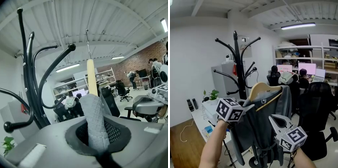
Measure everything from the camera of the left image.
Determine whether point column 99, row 57 or point column 116, row 104 is closer to the camera.
Answer: point column 116, row 104
From where this photo was taken, how far away is point column 79, row 48?
Answer: roughly 1.93 metres
Could you estimate how far point column 105, row 85 is from the camera?
Answer: roughly 3.04 metres
Now find how far point column 86, row 44 is from point column 99, row 57.
Answer: roughly 1.86 metres
Find the distance between point column 115, row 61 and the camera.
Answer: roughly 3.87 metres
How far away from the viewer does point column 88, row 48 sit?
Answer: roughly 2.07 metres
How far is it from point column 115, row 61 over to point column 105, row 85?
Answer: roughly 2.54 metres
